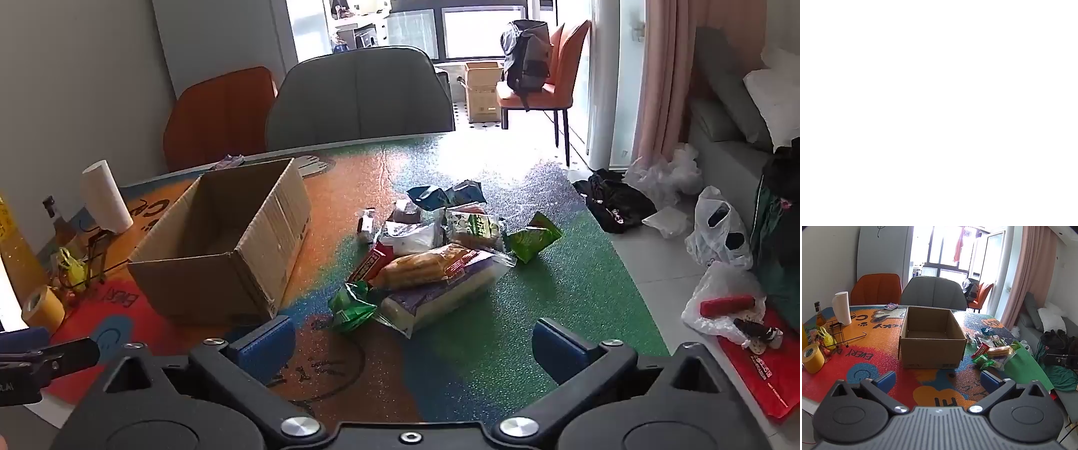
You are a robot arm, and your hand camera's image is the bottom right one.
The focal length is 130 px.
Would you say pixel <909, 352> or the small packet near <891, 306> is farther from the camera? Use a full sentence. Given pixel <909, 352> and the small packet near <891, 306>, the farther one from the lens is the small packet near <891, 306>.
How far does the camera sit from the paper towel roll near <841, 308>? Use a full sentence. From the viewpoint of this photo, the paper towel roll near <841, 308> is 398 mm away.
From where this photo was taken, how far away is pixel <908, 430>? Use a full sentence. In camera coordinates, pixel <908, 430> has a depth of 44 mm.
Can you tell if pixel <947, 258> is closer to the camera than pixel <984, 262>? No.
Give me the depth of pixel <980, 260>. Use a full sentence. The camera is separated from pixel <980, 260> by 2474 mm.
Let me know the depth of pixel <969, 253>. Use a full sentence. In this image, the depth of pixel <969, 253> is roughly 2719 mm.
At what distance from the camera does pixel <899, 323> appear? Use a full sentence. Measured from the camera, pixel <899, 323> is 521 mm away.
